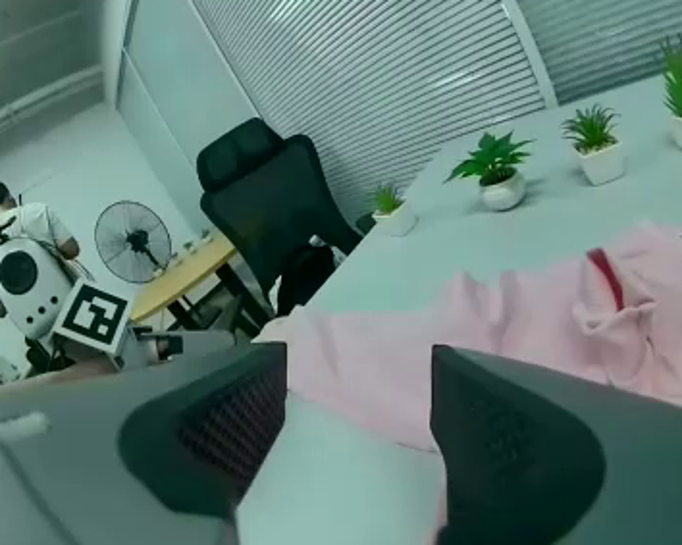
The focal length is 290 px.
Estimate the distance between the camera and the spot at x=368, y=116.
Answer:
Around 89.8 cm.
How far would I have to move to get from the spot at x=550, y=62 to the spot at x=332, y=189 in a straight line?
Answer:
Around 97.3 cm.
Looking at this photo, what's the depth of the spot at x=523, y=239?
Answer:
Around 28.8 cm.
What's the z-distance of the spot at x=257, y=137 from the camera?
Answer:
Around 98.4 cm.
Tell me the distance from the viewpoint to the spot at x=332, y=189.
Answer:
Around 127.5 cm.
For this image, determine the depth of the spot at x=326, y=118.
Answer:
Around 100.7 cm.
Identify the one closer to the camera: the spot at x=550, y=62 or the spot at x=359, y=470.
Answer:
The spot at x=359, y=470.
